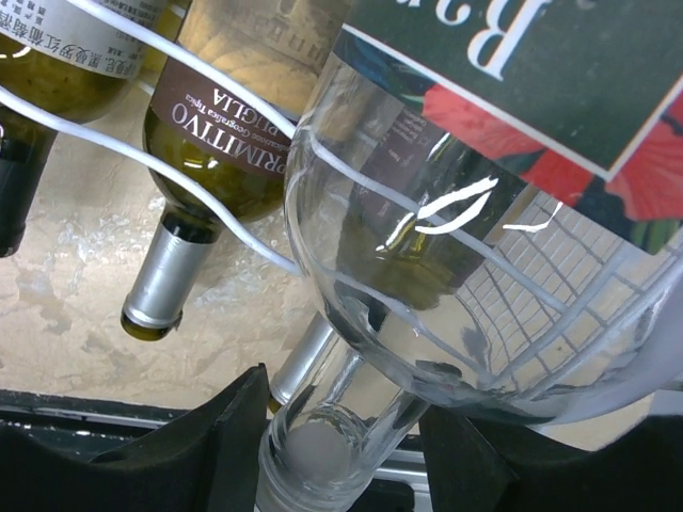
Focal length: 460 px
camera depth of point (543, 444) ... 79 mm
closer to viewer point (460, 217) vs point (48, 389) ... point (460, 217)
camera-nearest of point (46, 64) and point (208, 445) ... point (208, 445)
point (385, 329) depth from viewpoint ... 95 mm
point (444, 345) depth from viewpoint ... 91 mm
